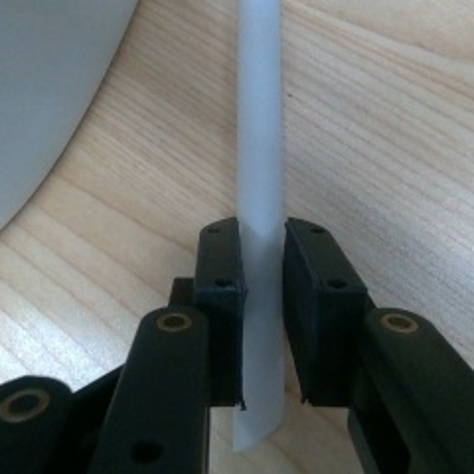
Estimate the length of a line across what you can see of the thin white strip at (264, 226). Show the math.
True size ≈ 1.0 cm
Endpoints: (237, 226), (283, 226)
Apparent size = 283 - 237 = 46 px
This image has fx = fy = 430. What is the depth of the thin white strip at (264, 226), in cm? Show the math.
Distance from the camera = focal length · true size / apparent size = 430 · 1.0 / 46 = 9.3 cm
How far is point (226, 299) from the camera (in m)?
0.076
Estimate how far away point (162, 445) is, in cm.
4.9
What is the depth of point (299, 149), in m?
0.118
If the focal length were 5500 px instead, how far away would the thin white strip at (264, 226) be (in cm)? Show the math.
Distance from the camera = focal length · true size / apparent size = 5500 · 1.0 / 46 = 119.6 cm
